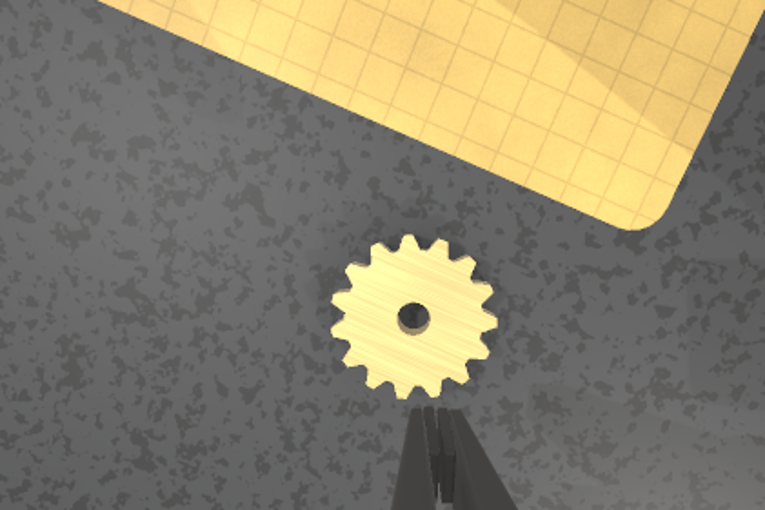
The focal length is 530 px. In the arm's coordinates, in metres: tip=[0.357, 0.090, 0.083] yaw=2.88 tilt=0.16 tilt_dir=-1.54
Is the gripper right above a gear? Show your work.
Gear: pixel (413, 345)
Spot straight below the gripper: (430, 366)
Error right in the image ≈ -0.006 m
Error up in the image ≈ 0.008 m
Image right, in the arm's axes = (cos(yaw), sin(yaw)) = (cos(2.88), sin(2.88)) = (-0.966, 0.259)
Image up, in the arm's axes = (-sin(yaw), cos(yaw)) = (-0.259, -0.966)
Move = error right * image right + error up * image up = -0.006 * (-0.966, 0.259) + 0.008 * (-0.259, -0.966) = (0.004, -0.009) m
New position = tip + move = (0.357, 0.090) + (0.004, -0.009) = (0.361, 0.081) m
Distance to move = sqrt(0.004^2 + (-0.009)^2) = 0.010 m
Lined up (within 0.02 m)? 0.010 < 0.02, so yes
